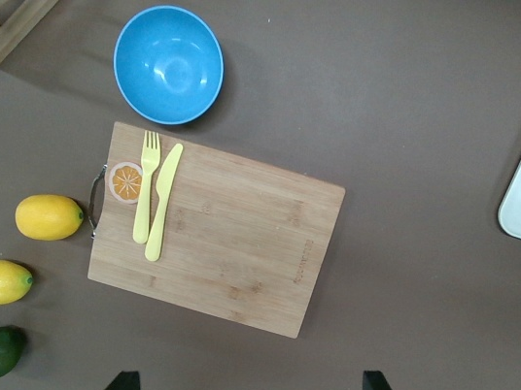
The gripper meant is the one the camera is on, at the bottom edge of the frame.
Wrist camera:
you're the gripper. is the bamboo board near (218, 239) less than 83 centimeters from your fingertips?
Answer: yes
